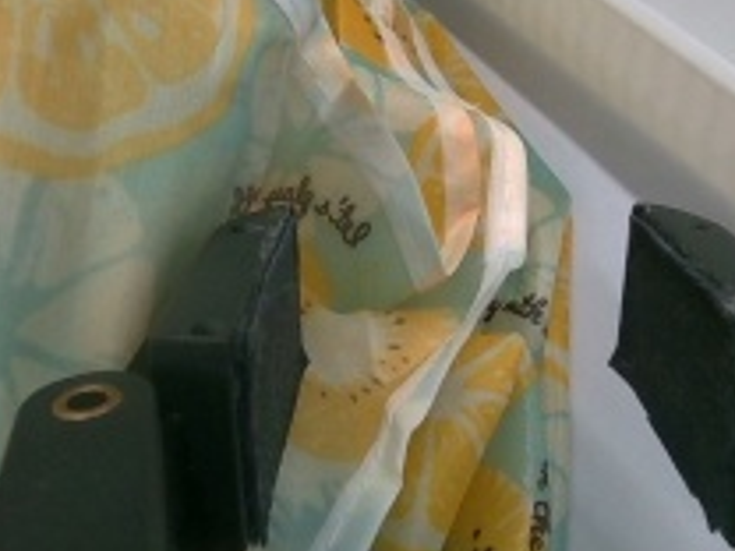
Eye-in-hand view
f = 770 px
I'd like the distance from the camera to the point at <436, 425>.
The estimated depth of the point at <436, 425> from the camera is 117mm.

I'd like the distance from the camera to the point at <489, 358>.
The estimated depth of the point at <489, 358> from the camera is 125mm.

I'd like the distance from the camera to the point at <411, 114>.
The estimated depth of the point at <411, 114> from the camera is 134mm.

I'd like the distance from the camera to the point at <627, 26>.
The estimated depth of the point at <627, 26> from the camera is 153mm.

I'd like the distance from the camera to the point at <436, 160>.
The estimated depth of the point at <436, 160> from the camera is 133mm.

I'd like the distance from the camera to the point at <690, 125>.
The estimated depth of the point at <690, 125> from the camera is 154mm.

